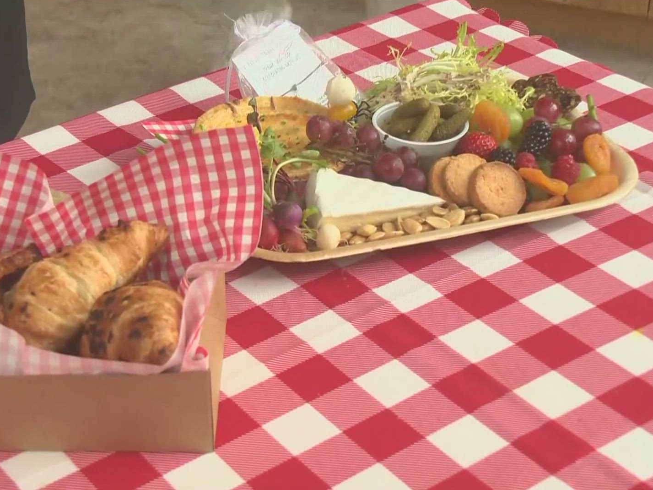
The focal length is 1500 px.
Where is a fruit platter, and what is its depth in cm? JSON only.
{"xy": [426, 157], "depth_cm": 119.8}
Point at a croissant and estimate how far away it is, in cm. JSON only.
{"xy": [78, 282], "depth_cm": 97.0}
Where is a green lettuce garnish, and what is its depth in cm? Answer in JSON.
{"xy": [451, 77], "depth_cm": 128.8}
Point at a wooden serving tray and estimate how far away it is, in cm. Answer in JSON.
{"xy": [482, 226], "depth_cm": 111.8}
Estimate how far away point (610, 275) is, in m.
1.098
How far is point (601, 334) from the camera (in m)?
1.041
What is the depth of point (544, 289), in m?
1.084
